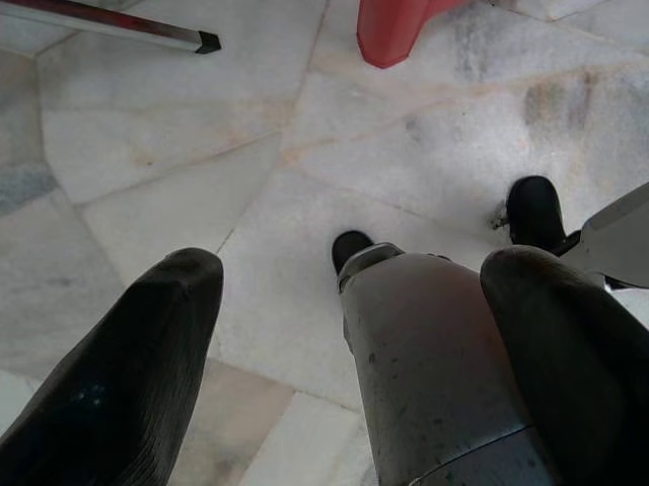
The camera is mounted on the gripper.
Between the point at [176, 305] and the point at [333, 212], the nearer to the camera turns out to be the point at [176, 305].
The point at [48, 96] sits 24 inches from the camera.
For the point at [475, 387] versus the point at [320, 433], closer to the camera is the point at [475, 387].
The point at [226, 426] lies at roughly 25 inches from the camera.
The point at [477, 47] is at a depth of 23 inches.
